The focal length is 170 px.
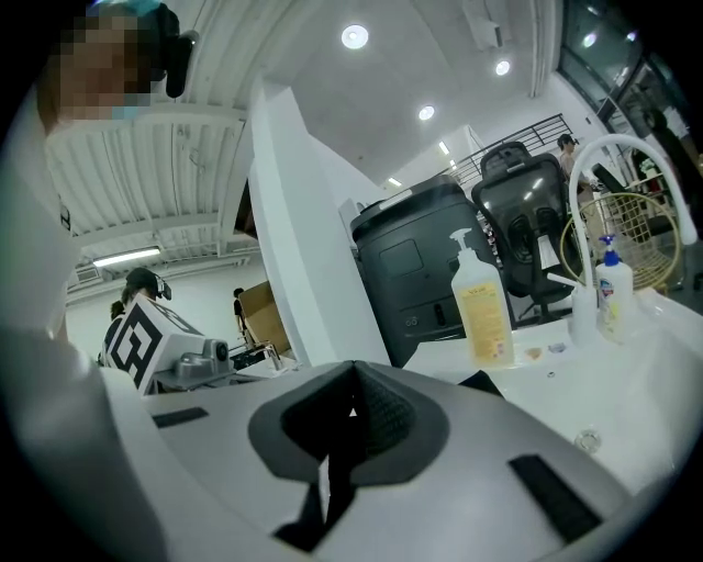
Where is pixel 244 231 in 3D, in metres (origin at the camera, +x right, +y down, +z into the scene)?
(-2.003, -0.911, 2.651)

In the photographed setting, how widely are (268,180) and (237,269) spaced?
11.845 feet

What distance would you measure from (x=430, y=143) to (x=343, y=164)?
3.593 metres

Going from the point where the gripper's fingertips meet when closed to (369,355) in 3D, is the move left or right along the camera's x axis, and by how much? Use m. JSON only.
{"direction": "right", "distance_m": 0.066}

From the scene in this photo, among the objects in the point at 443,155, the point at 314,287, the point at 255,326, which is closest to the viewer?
the point at 314,287

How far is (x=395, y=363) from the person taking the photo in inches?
27.69

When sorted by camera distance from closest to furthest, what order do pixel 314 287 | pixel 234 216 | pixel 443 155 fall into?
pixel 314 287
pixel 234 216
pixel 443 155

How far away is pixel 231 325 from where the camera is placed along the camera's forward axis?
293.5cm

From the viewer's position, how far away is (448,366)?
360mm

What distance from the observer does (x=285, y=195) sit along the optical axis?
0.542 m

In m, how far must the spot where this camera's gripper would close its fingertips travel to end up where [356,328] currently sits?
0.508

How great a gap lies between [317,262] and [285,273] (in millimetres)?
170

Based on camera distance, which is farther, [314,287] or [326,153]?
[326,153]

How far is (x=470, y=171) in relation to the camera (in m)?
4.055

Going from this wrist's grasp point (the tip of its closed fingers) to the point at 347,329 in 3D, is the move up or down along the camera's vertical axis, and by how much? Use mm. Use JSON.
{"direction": "down", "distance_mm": 119}

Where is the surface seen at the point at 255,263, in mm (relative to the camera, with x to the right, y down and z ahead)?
(-2392, -409, 3676)

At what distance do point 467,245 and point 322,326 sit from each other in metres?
0.578

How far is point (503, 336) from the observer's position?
259 millimetres

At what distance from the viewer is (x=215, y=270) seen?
3.033 m

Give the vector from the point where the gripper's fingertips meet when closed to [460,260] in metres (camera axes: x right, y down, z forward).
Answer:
(0.229, -0.095, 0.205)

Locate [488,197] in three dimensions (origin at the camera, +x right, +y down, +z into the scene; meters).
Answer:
(0.688, -0.431, 0.663)

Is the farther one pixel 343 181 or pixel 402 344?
pixel 343 181

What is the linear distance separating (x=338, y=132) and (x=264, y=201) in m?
4.188

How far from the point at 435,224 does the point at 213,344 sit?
67.6 cm

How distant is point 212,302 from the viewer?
284.2 centimetres

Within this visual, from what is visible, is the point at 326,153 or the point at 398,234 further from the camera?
the point at 326,153

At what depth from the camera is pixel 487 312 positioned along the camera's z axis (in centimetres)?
27.1
